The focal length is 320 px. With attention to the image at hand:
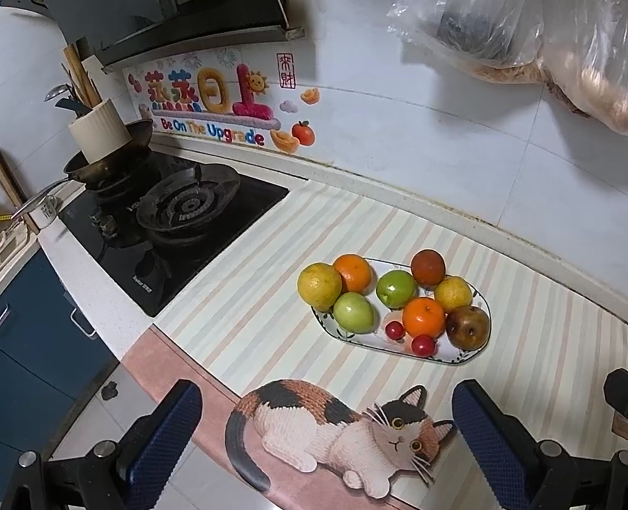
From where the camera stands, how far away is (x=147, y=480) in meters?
0.063

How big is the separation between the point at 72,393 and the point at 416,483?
1.456 metres

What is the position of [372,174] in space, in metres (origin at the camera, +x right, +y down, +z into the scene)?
(0.121, -0.171, 0.641)

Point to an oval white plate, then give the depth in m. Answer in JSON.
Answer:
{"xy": [469, 355], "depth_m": 0.383}

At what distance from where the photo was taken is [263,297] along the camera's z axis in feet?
1.685

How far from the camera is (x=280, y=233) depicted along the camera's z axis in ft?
2.020

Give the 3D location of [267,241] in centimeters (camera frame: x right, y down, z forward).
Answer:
(-9.0, -2.6, 60.3)

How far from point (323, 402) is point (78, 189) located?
3.648 ft

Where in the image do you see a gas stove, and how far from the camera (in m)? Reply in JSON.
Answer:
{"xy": [168, 219], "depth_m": 0.648}

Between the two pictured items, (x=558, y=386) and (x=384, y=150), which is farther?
(x=384, y=150)

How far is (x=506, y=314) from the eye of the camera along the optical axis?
451mm

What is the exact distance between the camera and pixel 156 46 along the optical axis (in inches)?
23.03

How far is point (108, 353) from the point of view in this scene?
1183 mm

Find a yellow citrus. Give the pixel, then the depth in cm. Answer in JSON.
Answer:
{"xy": [318, 284], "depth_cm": 42.2}

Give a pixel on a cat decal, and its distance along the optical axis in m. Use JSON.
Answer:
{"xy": [338, 429], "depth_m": 0.358}

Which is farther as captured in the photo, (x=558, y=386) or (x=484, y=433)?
(x=558, y=386)

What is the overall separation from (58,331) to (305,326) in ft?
3.583

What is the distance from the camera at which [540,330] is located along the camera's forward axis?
16.60 inches

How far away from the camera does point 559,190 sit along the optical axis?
40.3cm

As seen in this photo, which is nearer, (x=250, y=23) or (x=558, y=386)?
(x=558, y=386)

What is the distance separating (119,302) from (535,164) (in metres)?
0.784
